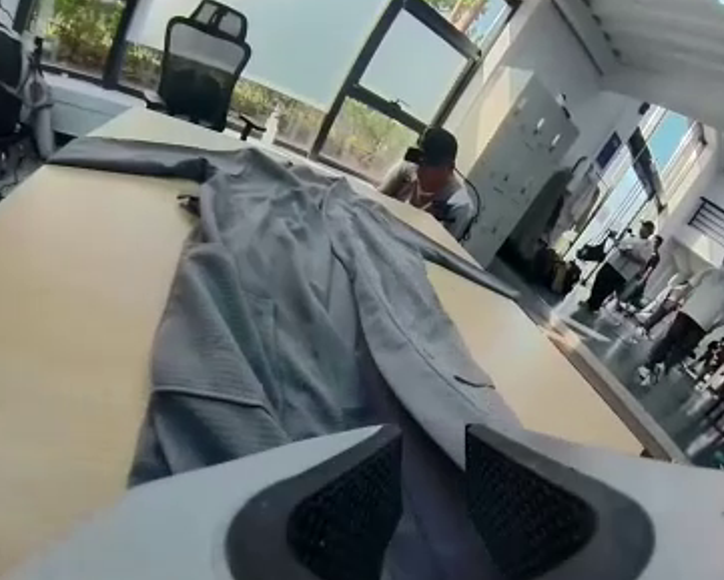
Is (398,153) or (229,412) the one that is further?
(398,153)

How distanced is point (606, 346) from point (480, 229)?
1918mm

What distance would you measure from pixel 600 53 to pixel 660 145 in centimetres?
296.2

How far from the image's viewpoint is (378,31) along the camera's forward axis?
6.030 feet

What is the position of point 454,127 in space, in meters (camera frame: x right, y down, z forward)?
(0.731, -1.374, 2.251)

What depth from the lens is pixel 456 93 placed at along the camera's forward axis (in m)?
2.247

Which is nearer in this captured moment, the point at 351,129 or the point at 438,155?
the point at 438,155

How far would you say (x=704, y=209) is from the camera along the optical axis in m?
3.383

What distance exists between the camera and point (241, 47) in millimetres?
1417

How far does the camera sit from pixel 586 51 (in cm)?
185.6

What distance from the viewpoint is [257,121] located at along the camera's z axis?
215.5 centimetres

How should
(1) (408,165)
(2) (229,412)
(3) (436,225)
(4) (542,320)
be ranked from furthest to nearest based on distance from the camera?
(4) (542,320) > (1) (408,165) > (3) (436,225) > (2) (229,412)

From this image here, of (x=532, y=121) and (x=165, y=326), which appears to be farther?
(x=532, y=121)

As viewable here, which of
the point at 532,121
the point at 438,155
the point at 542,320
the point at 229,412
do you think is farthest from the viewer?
the point at 542,320

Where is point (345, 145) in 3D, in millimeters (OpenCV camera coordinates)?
(-166, -1217, 2435)

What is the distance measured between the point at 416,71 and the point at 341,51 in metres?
0.630

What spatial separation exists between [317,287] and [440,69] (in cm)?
263.7

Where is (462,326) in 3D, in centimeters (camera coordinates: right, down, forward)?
(17.5, 6.5, 51.0)

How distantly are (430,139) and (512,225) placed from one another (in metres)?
1.707

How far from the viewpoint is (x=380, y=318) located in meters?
0.367

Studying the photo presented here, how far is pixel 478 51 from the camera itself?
203.4 cm

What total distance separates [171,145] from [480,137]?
2089 millimetres

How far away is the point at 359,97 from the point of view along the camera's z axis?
7.105ft
